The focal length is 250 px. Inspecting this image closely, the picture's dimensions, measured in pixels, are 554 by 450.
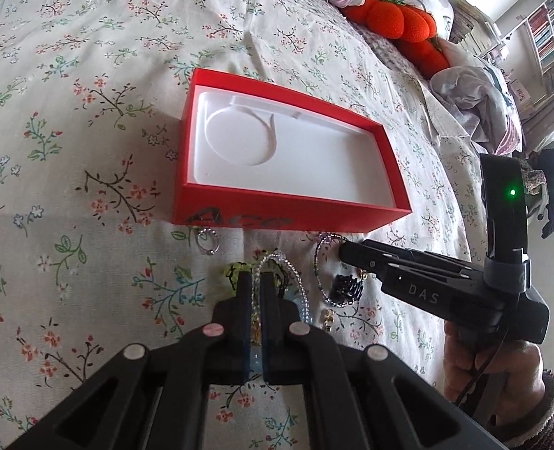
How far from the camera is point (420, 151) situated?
15.18 inches

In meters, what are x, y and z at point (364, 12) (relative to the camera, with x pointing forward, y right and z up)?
(0.537, 0.290, 0.642)

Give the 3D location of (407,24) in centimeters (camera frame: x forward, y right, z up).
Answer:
(51.9, 42.6, 60.6)

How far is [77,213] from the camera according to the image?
0.12m

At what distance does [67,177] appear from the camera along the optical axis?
0.12 metres

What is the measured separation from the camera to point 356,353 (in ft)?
0.23

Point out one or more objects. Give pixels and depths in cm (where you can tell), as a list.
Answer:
- small ring (207, 241)
- clear bead strand (295, 274)
- red box (289, 219): 16.9 cm
- bed (59, 80): 12.6 cm
- dark clip (345, 288): 19.3 cm

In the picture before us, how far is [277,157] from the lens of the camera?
6.72 inches

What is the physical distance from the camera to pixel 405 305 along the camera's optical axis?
9.51 inches

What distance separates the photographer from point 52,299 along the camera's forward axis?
9.7 centimetres

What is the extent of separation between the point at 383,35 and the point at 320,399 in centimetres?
89.2

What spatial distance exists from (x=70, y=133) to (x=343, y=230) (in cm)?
23.2

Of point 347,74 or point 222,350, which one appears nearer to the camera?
point 222,350

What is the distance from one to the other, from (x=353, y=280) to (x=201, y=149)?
15.1 centimetres

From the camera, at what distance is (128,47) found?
0.576ft

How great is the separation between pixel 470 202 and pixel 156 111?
578mm

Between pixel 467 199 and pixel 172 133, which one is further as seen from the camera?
pixel 467 199
